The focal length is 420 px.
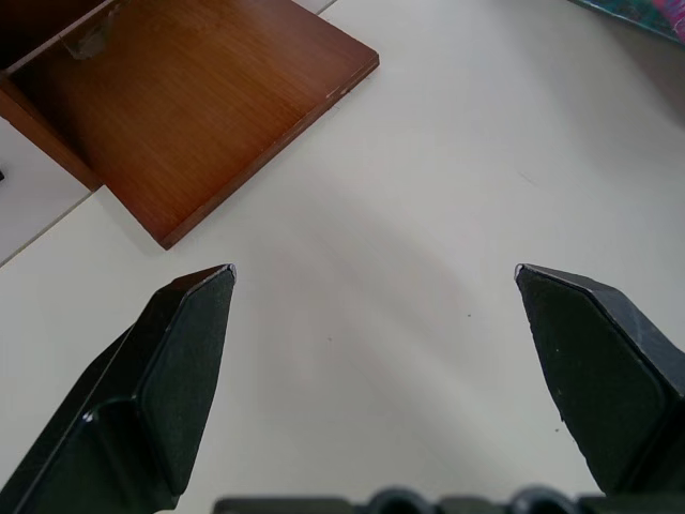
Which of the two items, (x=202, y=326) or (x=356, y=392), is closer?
(x=202, y=326)

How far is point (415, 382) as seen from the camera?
171mm

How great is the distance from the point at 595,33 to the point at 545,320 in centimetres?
23.3

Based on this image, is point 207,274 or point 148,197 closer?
point 207,274

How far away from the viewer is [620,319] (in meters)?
0.069

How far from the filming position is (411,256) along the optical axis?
0.198m

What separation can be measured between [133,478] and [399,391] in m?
0.124

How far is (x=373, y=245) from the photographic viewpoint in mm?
203

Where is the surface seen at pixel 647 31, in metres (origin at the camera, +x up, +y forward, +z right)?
(0.129, 0.236, 0.172)

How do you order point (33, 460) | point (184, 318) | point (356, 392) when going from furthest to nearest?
1. point (356, 392)
2. point (184, 318)
3. point (33, 460)

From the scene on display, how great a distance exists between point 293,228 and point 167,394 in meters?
0.153

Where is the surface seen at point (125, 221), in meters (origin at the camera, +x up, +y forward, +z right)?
(0.021, 0.230, -0.119)

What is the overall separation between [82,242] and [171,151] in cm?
7.0

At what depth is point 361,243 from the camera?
0.672 feet

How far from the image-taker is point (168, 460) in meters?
0.066

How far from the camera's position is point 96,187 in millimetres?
241

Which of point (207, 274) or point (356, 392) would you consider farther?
point (356, 392)

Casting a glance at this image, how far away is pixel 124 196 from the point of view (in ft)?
0.757

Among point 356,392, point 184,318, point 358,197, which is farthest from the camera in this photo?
point 358,197

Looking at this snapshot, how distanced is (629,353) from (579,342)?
1.3 centimetres

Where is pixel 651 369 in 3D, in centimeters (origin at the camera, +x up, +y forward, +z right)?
(-1.6, 6.1, 4.5)

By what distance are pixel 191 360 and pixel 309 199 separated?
154mm

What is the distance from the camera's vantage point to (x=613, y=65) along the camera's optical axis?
23.1 centimetres
